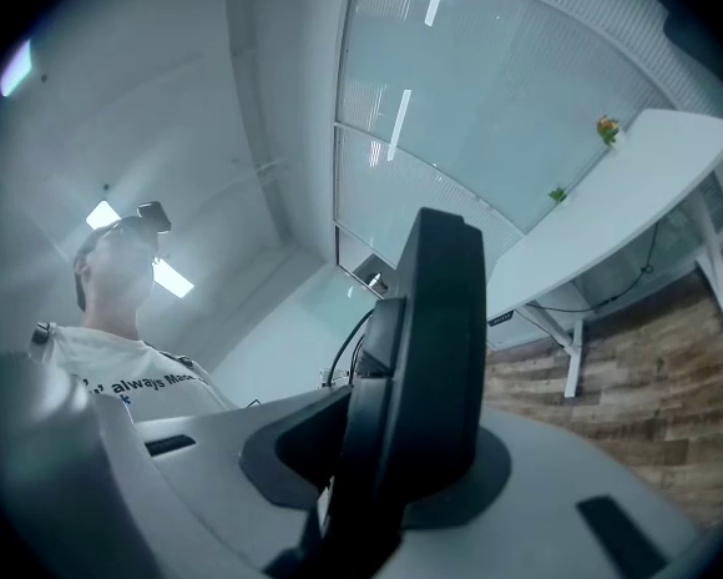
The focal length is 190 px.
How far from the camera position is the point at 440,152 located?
0.876m

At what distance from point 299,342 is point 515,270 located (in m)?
2.323

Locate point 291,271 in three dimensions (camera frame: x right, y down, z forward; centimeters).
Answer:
(-104.2, -27.0, 272.0)

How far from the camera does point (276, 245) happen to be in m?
2.772

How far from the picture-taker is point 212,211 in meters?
1.666

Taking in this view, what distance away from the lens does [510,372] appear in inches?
47.25

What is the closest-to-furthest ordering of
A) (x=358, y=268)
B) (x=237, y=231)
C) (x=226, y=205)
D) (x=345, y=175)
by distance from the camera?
(x=345, y=175)
(x=226, y=205)
(x=237, y=231)
(x=358, y=268)

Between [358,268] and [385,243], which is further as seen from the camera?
[358,268]

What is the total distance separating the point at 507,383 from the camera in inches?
44.91

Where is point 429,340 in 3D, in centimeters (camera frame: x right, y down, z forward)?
(2.2, 1.7, 5.8)

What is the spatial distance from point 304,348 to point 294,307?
57.7 centimetres

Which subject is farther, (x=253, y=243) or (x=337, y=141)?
(x=253, y=243)

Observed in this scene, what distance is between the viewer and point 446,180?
0.960m

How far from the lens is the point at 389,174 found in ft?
3.910

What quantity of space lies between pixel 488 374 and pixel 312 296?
2.297 meters

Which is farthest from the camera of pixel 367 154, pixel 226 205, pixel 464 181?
pixel 226 205

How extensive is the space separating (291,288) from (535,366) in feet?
9.304

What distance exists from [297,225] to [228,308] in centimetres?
156.8

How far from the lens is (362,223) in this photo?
5.754ft

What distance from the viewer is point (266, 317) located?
243.4cm

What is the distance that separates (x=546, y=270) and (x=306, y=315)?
244.8 cm

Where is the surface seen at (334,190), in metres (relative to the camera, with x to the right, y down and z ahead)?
(-0.259, -0.927, 1.659)

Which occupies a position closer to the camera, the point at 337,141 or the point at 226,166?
the point at 337,141
